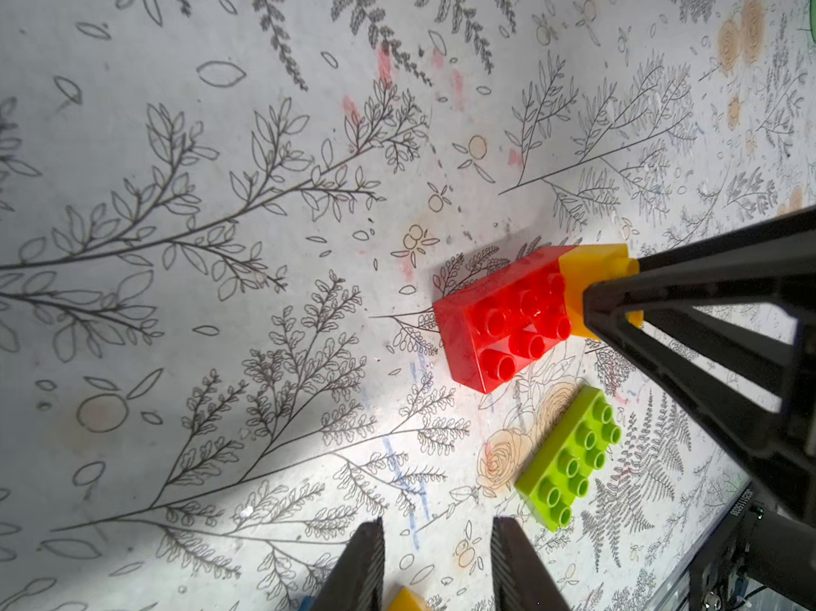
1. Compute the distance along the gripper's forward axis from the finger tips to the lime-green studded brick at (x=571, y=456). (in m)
Approximately 0.07m.
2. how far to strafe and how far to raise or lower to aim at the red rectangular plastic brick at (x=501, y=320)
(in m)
0.02m right / 0.03m up.
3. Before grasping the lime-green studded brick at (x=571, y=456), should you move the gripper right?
Yes.
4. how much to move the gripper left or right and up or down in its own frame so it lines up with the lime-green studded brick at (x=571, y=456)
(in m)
0.07m right / 0.04m down.
